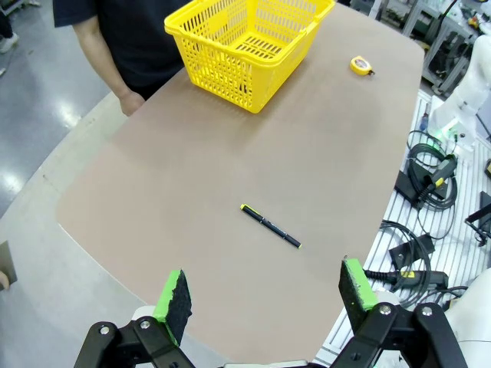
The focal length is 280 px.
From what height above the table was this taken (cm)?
The camera is at 49.1 centimetres.
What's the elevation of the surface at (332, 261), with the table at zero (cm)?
Its height is 0.0 centimetres.
